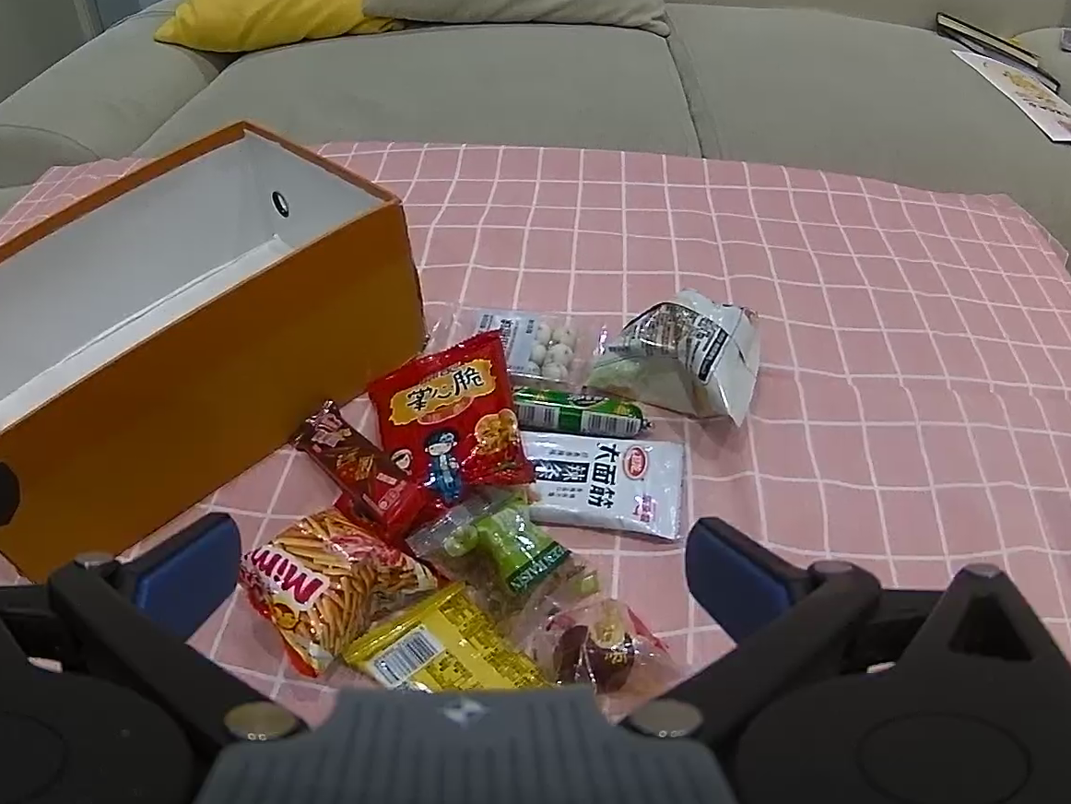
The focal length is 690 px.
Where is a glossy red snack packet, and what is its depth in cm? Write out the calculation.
Position in the image: (447, 412)
Edges: (383, 442), (513, 405)
Size in the image = √((513 - 383)² + (442 - 405)²) = 135 px
True size ≈ 7.4 cm
Distance = focal length × true size / size in the image = 690 × 7.4 / 135 = 37.8 cm
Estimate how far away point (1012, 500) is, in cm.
31.2
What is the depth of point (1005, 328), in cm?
41.3
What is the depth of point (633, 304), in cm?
47.2
